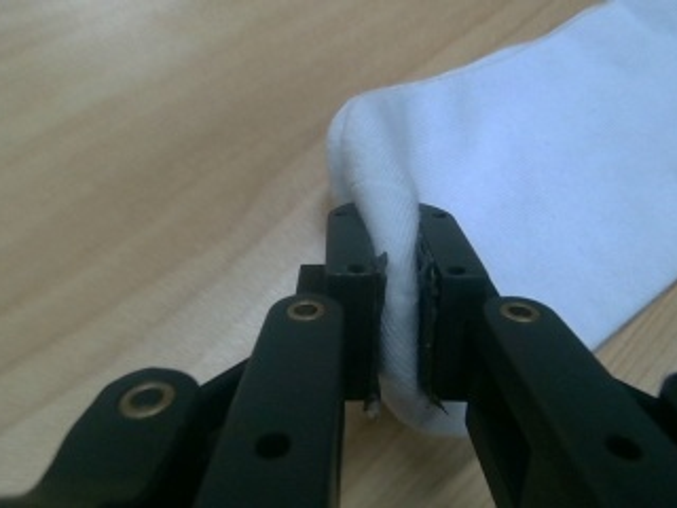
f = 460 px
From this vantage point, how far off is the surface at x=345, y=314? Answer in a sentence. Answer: The camera is separated from the surface at x=345, y=314 by 79 millimeters.
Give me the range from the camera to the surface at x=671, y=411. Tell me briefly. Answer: The depth at the surface at x=671, y=411 is 58 millimeters.
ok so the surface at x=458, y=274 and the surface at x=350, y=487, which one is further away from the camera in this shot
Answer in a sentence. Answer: Between the surface at x=350, y=487 and the surface at x=458, y=274, the one that lies farther from the camera is the surface at x=350, y=487.
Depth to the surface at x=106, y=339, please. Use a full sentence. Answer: The distance between the camera and the surface at x=106, y=339 comes out to 115 millimeters.
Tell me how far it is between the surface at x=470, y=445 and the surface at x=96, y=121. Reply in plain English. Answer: Straight-line distance, the surface at x=470, y=445 to the surface at x=96, y=121: 136 millimeters.
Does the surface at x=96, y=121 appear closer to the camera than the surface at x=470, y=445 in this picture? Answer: no
